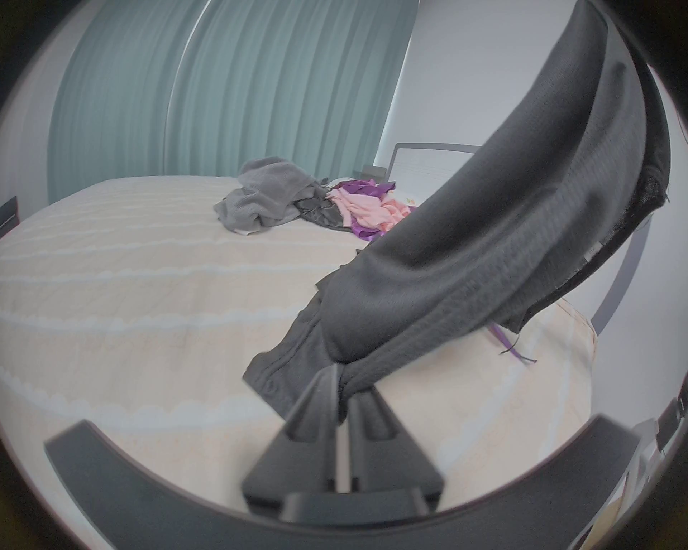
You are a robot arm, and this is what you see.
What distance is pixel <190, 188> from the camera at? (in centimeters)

50.1 centimeters.

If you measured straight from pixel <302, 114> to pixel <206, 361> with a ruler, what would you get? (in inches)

Around 63.7 inches.

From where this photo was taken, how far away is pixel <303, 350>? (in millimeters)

Depth: 117 millimeters.

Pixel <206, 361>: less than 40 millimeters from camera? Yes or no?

no

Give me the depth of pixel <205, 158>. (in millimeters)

Looks like 1023 millimeters.

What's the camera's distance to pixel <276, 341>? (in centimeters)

That's 13.1 centimeters.

